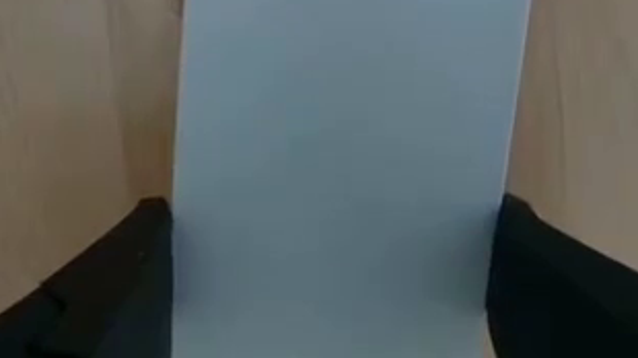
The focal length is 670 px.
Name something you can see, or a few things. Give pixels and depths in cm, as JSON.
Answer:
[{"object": "flat white cover", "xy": [367, 9], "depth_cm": 9.6}]

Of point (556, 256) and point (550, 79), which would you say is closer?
point (556, 256)

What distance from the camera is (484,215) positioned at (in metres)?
0.100

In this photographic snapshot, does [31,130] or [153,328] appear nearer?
[153,328]

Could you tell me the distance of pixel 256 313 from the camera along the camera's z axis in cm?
10.5

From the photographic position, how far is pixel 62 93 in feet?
0.423

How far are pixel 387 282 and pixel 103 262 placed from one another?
4.5 centimetres

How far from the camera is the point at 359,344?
10.8cm

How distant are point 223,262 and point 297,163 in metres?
0.019

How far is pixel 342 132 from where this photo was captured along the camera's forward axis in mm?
99

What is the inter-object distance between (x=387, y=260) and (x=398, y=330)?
1.2 centimetres

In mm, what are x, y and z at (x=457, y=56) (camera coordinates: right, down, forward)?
(20, -18, 98)

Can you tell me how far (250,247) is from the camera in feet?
0.334

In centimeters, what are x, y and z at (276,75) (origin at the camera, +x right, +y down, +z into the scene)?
(-0.6, -1.5, 9.6)

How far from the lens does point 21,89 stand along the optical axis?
0.128 m

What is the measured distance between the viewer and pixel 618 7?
0.136 m

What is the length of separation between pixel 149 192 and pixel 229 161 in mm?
41

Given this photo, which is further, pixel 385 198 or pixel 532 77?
pixel 532 77
